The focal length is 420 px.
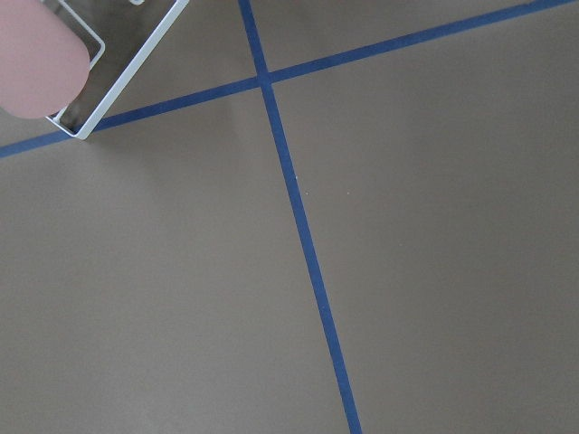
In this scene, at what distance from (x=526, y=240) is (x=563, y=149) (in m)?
0.084

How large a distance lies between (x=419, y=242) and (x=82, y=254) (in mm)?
297

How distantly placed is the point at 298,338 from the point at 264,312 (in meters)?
0.038

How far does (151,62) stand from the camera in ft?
1.226

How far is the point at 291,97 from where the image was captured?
36.8 cm

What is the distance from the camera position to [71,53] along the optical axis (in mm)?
300

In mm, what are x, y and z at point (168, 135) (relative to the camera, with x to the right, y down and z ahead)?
(-107, -75, 373)

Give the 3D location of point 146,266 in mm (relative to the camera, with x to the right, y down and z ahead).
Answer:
(-127, 41, 373)

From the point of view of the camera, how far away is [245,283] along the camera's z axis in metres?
0.369

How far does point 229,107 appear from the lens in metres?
0.370

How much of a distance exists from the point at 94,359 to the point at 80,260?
0.089 m

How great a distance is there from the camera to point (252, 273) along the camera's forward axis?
36.9 centimetres

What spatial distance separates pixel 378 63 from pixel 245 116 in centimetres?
12.4

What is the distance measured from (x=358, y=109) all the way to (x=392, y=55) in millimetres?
55

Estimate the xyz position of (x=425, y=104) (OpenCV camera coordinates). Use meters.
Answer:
(0.117, -0.099, 0.363)

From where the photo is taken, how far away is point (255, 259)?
14.52 inches

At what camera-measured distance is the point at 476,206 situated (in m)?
0.360

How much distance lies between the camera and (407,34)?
14.31 inches
